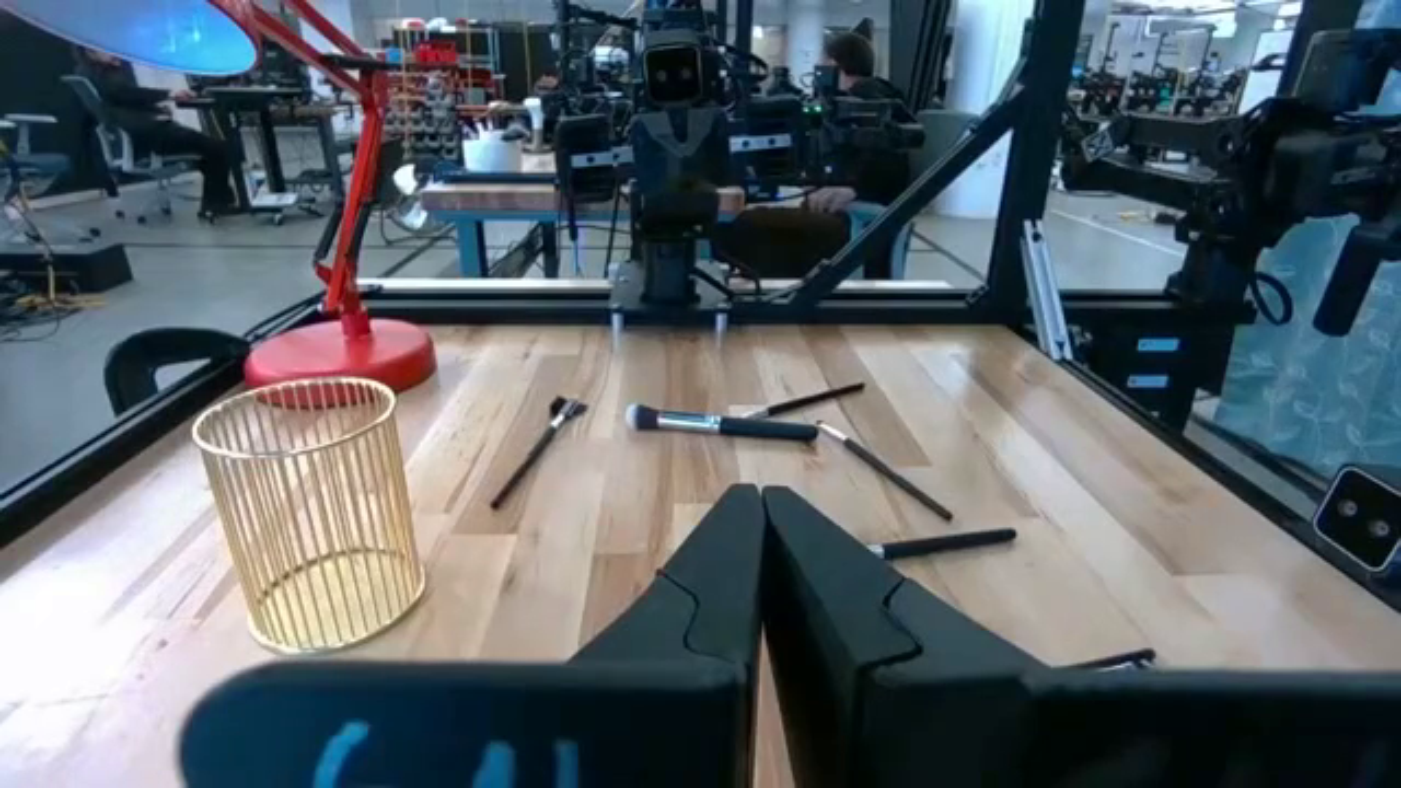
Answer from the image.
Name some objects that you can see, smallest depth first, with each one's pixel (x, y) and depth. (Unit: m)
1. gold wire basket: [307, 480], 0.288 m
2. black chair: [130, 371], 0.555 m
3. black chair: [119, 152], 4.205 m

